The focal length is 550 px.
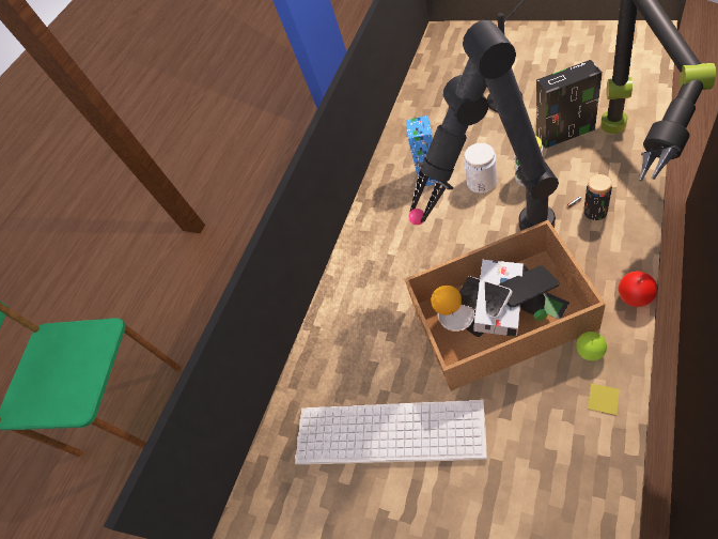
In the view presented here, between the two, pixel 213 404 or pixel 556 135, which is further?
pixel 556 135

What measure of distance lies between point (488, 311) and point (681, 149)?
531 mm

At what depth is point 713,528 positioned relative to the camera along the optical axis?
1.302 m

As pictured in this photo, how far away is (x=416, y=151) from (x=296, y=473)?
880 millimetres

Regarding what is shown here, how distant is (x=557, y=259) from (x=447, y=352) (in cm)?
35.9

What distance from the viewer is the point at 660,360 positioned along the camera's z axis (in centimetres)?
207.6

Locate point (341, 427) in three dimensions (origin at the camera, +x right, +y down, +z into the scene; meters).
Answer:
(-0.039, 0.364, 1.281)

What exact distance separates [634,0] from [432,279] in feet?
2.667

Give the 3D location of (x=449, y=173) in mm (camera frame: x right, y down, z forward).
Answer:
(201, -211, 1210)

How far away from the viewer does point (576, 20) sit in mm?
1871

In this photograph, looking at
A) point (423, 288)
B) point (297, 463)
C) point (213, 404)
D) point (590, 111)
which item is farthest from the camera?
point (590, 111)

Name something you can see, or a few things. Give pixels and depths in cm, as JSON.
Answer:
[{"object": "box", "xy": [567, 103], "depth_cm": 147.8}, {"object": "keyboard", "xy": [392, 433], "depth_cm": 124.0}, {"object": "phone", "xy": [492, 296], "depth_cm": 123.3}, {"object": "jar", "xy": [481, 168], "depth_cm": 148.1}]

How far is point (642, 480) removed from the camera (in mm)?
1069

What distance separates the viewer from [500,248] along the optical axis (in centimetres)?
133.9

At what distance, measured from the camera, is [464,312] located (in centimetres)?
135.5

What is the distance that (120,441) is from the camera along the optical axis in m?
2.517

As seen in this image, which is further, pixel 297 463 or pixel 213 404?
pixel 297 463

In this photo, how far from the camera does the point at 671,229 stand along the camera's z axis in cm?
236.6
